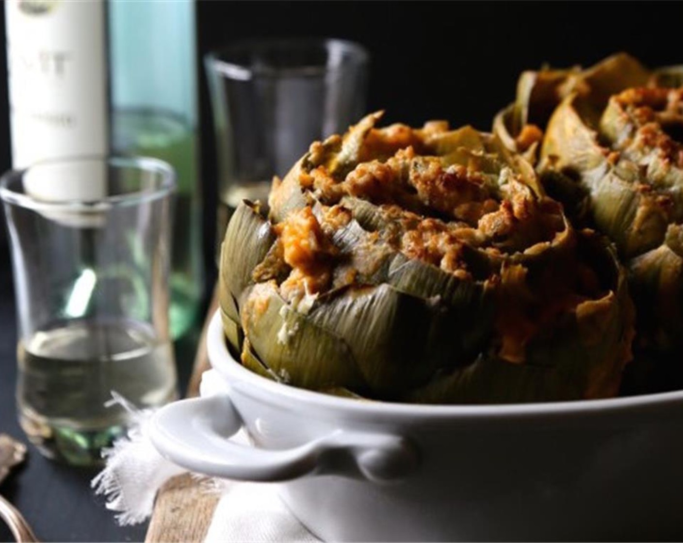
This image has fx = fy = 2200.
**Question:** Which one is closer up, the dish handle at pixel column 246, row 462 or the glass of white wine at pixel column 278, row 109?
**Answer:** The dish handle

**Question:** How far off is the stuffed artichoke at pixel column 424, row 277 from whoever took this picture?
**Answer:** 540 mm

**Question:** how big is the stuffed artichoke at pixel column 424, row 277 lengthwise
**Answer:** 104 mm

